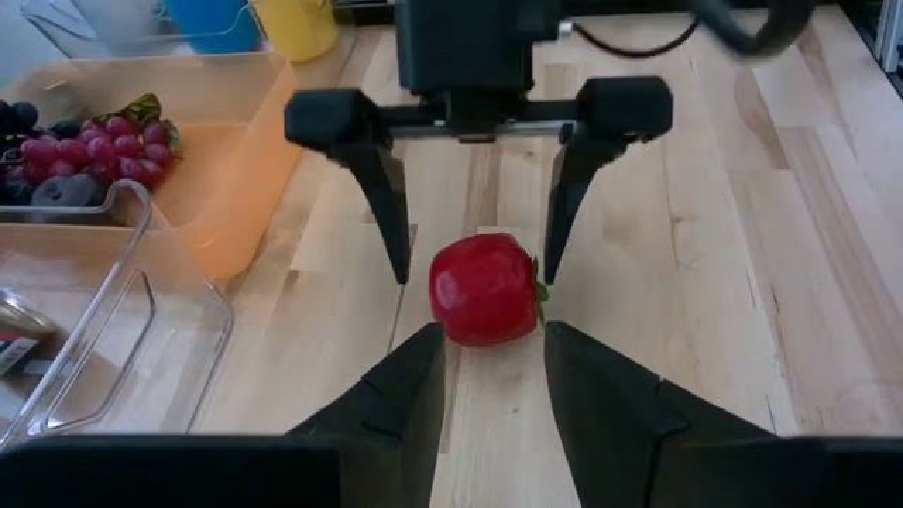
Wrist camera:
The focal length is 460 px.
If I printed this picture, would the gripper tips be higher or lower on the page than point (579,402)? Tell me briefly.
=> The gripper tips are higher in the picture.
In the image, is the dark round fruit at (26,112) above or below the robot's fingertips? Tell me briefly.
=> In the image, the dark round fruit at (26,112) is above the robot's fingertips.
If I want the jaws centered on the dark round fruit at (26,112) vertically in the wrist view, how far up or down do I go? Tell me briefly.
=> 4.2 cm up in the tool frame.
